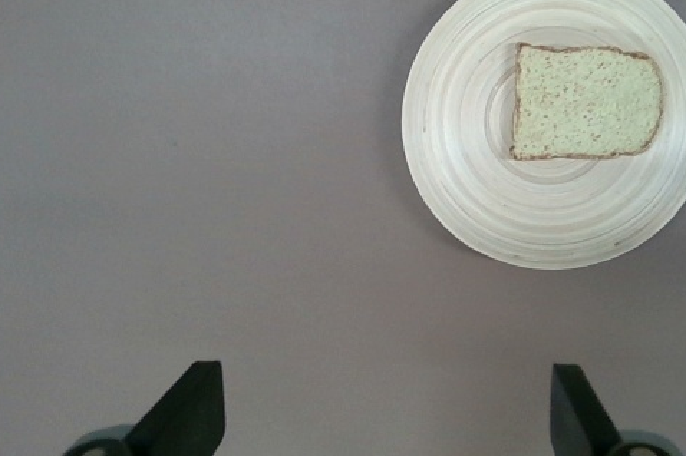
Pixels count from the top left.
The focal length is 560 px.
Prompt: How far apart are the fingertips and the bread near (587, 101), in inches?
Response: 17.6 in

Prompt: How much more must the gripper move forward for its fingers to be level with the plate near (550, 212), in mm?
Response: 419 mm

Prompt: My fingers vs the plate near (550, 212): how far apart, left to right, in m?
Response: right by 0.144 m

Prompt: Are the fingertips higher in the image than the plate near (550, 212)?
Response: no

